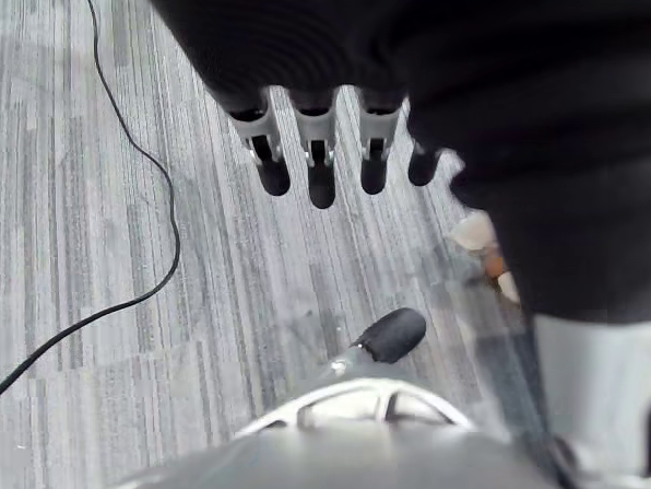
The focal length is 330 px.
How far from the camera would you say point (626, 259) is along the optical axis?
0.080 m

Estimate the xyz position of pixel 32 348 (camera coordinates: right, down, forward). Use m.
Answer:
(-0.515, 0.182, 0.594)

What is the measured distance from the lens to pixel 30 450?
0.550 m

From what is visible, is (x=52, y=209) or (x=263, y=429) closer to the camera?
(x=263, y=429)

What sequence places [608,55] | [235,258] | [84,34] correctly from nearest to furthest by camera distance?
[608,55] → [235,258] → [84,34]

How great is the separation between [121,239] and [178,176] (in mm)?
158

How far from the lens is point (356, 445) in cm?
15.6

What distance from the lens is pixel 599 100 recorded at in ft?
0.227

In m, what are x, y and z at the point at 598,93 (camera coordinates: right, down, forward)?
(0.058, -0.032, 0.069)

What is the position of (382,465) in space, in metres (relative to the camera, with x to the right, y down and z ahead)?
(0.025, 0.096, 0.141)

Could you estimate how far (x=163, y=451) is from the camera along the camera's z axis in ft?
1.764

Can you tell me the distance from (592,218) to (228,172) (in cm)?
65.3

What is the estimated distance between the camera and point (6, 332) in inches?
23.84

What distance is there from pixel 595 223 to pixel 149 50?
0.912m

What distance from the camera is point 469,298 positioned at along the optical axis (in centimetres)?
56.7

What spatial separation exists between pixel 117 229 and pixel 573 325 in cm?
72.8

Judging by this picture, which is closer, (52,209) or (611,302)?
(611,302)

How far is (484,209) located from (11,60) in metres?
1.087

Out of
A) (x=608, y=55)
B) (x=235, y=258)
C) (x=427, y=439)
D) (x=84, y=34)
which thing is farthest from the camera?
(x=84, y=34)

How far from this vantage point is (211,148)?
68.1 centimetres

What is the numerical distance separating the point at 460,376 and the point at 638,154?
21.51 inches

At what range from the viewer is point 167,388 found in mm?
563
